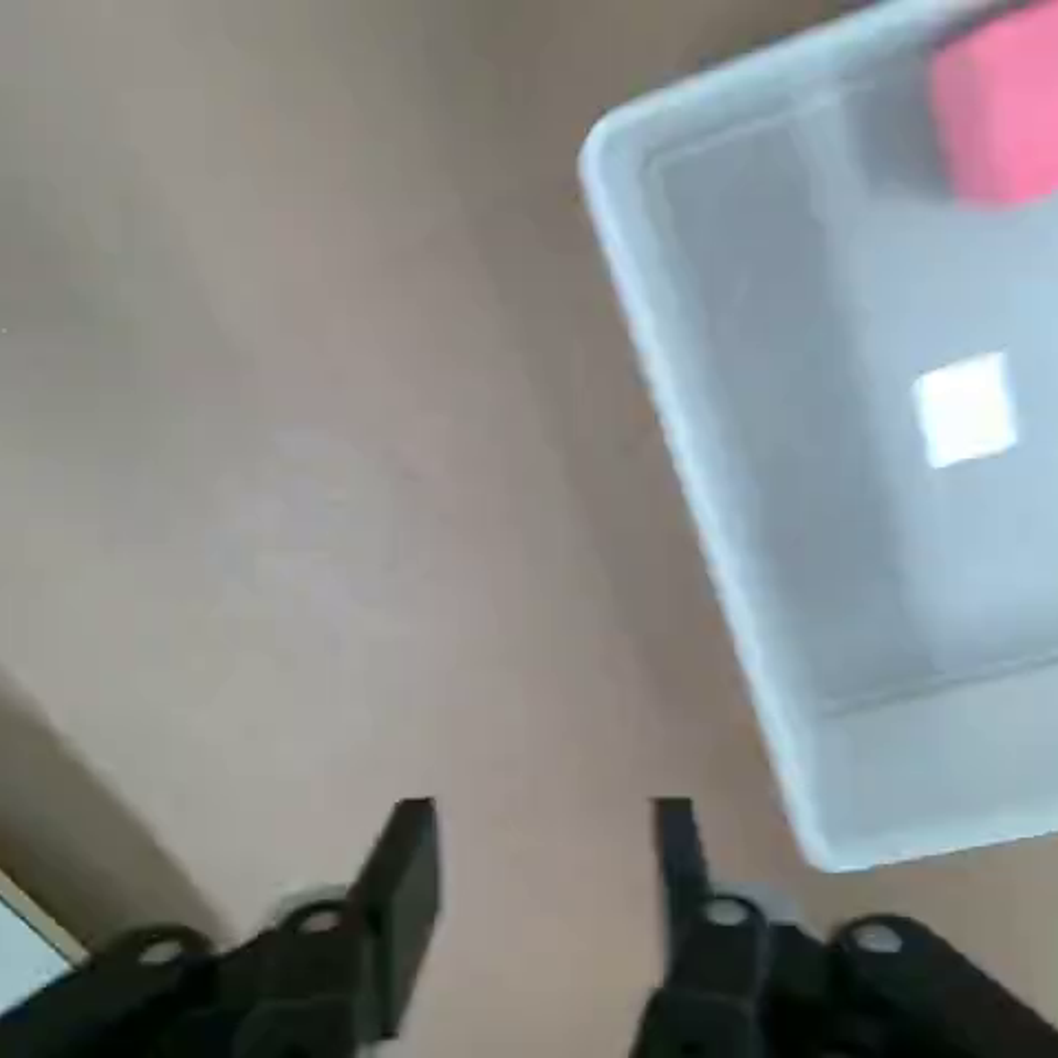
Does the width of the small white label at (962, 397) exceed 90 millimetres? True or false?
False
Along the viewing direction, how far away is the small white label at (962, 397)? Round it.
39 centimetres
